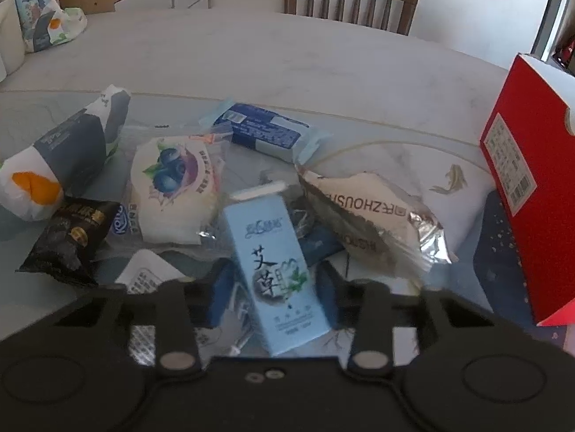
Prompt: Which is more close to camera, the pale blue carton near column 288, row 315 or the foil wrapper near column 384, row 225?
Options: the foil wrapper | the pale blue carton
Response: the pale blue carton

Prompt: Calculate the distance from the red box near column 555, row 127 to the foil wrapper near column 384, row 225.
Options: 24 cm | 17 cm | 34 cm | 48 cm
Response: 17 cm

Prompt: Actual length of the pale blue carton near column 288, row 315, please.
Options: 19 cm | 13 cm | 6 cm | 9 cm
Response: 6 cm

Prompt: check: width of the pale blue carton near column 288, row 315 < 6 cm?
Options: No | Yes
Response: Yes

